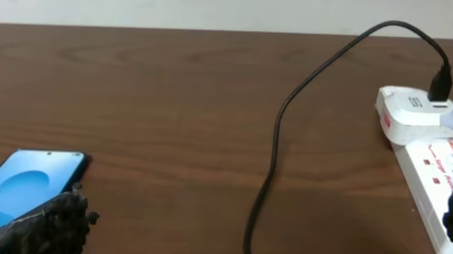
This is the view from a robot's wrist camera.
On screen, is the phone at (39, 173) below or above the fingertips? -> above
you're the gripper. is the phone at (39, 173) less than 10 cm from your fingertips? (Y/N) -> N
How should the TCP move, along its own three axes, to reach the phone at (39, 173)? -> left: 19.1 cm / down: 13.0 cm / forward: 18.6 cm
